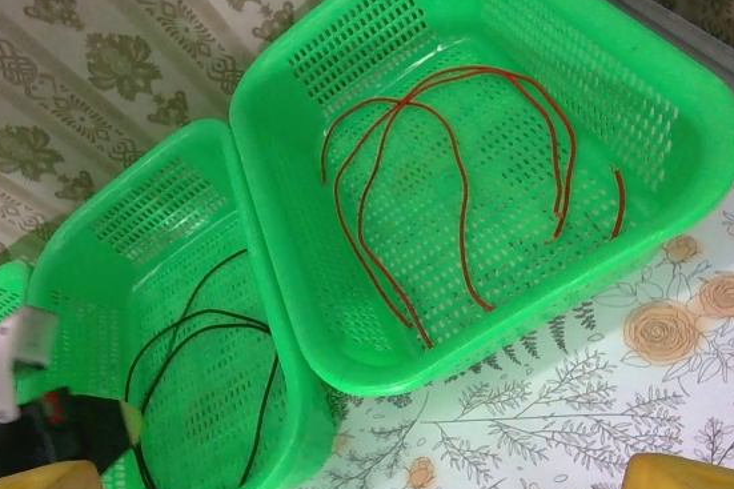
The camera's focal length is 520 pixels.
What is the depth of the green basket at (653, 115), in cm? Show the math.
True size ~ 26.5 cm
Opposite edges: (270, 253), (649, 32)
Size in the image = sqrt((649 - 270)**2 + (253 - 32)**2) = 439 px
Distance from the camera = focal length * true size / size in the image = 520 * 26.5 / 439 = 31.4 cm
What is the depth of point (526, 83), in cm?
43.8
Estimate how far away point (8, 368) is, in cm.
32.4
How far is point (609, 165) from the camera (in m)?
0.368
